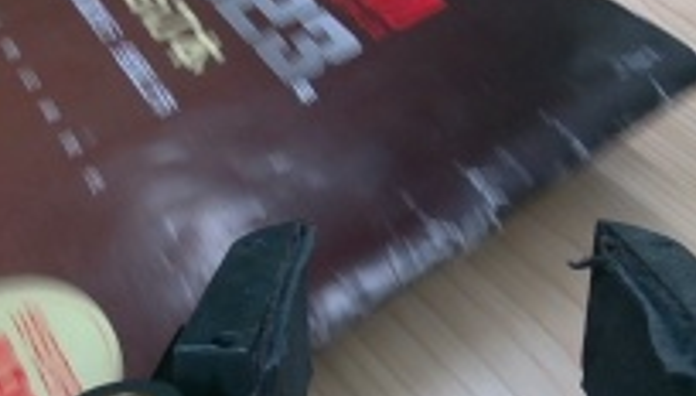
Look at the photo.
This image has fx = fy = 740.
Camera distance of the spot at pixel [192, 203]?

15.9 centimetres.

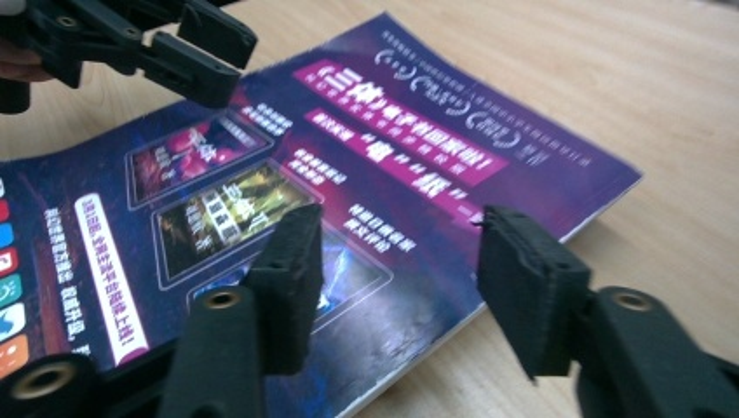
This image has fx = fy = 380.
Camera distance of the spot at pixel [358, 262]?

14.0 centimetres.

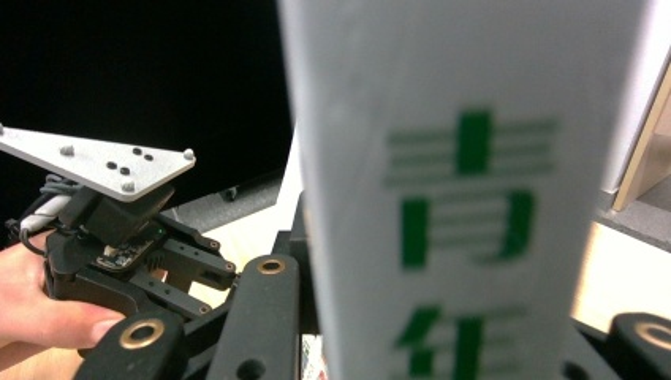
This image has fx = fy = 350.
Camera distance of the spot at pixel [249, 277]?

8.0 centimetres.

